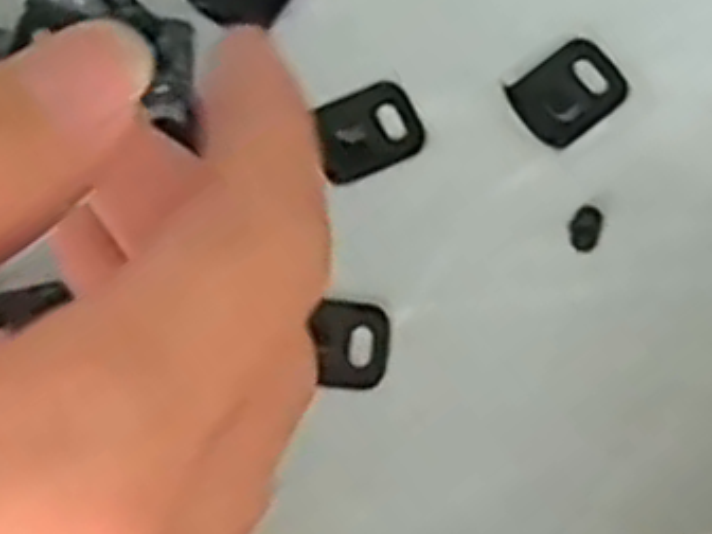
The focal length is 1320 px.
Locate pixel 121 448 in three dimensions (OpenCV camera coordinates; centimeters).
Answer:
(-2.2, 1.7, 12.3)

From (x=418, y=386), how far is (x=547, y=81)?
0.114 metres

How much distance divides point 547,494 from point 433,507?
0.038m

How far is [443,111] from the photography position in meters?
0.460

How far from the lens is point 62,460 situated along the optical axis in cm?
11.8

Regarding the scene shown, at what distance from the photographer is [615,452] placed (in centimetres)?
43.5

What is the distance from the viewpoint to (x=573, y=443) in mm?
437

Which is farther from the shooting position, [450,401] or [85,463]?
[450,401]

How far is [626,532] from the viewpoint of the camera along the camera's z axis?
42.8 cm

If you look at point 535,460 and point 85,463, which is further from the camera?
point 535,460

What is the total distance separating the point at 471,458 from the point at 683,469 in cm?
7.1

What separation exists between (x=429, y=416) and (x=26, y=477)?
330 mm

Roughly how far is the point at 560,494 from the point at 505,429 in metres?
0.028

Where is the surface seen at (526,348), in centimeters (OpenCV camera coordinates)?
(5.8, 2.8, 44.5)

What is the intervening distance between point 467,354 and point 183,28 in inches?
5.85

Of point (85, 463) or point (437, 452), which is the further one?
point (437, 452)

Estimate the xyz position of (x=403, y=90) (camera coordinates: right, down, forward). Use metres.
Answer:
(0.017, -0.062, 0.462)

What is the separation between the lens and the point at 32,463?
0.383 feet

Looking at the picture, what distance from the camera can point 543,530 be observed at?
431 millimetres

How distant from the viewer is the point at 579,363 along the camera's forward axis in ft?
1.467

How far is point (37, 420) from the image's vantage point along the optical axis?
11.8cm
